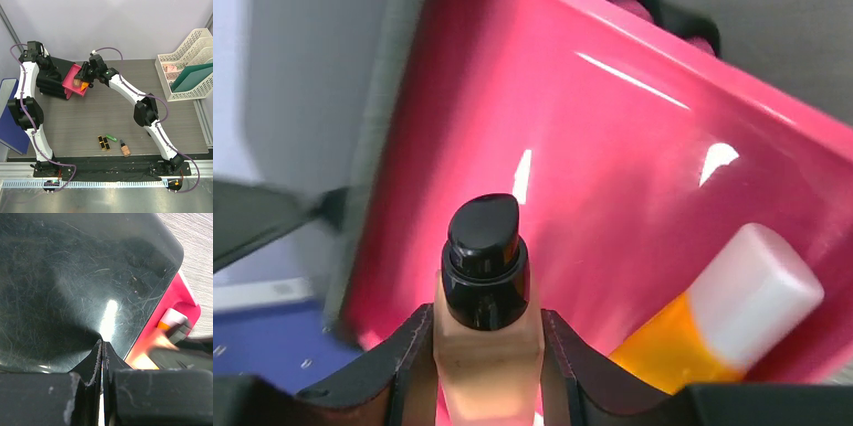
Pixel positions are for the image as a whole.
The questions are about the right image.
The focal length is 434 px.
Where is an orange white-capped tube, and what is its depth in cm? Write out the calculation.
Position in the image: (720, 320)
Opposite edges: (687, 289), (757, 360)
Size in pixels = √((757 - 687)² + (360 - 289)²) = 100 px
True size ≈ 2.7 cm
Distance from the camera = focal length × true size / size in pixels = 434 × 2.7 / 100 = 11.7 cm
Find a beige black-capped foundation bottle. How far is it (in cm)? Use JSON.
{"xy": [483, 375], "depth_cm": 13.0}
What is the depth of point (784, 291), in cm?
10.5
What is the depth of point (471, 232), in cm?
10.3
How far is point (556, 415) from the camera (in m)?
0.10
